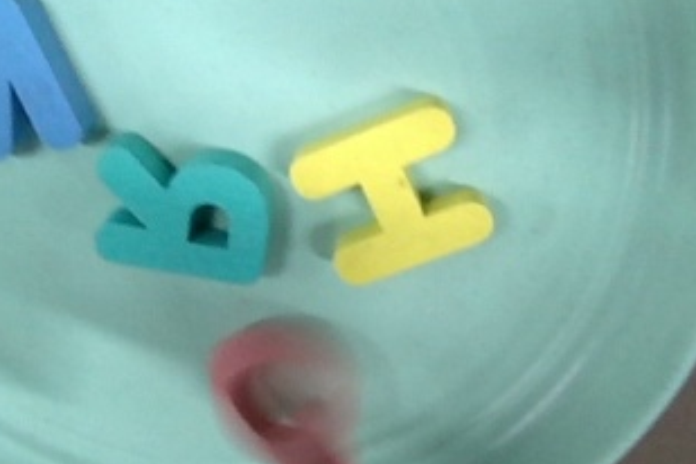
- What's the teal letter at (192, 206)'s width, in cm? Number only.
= 3.1
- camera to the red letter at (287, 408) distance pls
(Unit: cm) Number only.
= 19.9
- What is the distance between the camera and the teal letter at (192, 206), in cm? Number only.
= 17.0
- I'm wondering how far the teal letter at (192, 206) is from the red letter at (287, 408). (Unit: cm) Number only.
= 5.6
